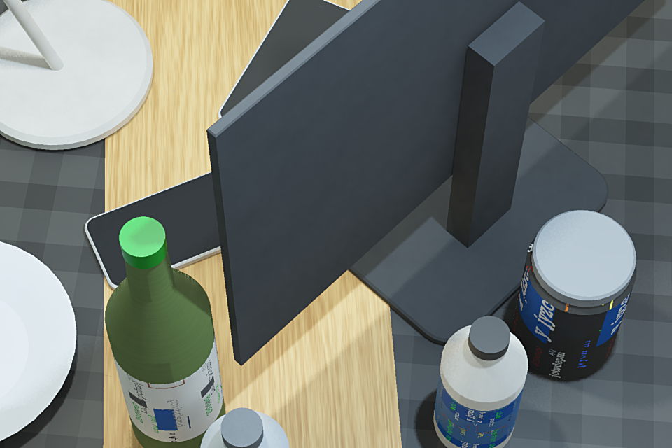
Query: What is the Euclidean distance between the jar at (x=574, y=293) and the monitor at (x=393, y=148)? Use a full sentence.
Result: The direct distance between the jar at (x=574, y=293) and the monitor at (x=393, y=148) works out to 0.18 m.
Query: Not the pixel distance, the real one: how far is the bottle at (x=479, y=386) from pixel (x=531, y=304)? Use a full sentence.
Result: Measured in 3D, the distance from the bottle at (x=479, y=386) to pixel (x=531, y=304) is 0.10 m.
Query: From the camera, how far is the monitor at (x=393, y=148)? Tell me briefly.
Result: The monitor at (x=393, y=148) is at a depth of 1.23 m.
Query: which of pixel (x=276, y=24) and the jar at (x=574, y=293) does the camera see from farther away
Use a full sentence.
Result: Out of pixel (x=276, y=24) and the jar at (x=574, y=293), the one further from the camera is pixel (x=276, y=24).
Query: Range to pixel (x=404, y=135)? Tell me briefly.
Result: The photo places pixel (x=404, y=135) at a depth of 1.23 m.
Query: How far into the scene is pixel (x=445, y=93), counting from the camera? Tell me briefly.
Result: Pixel (x=445, y=93) sits 1.24 m from the camera.
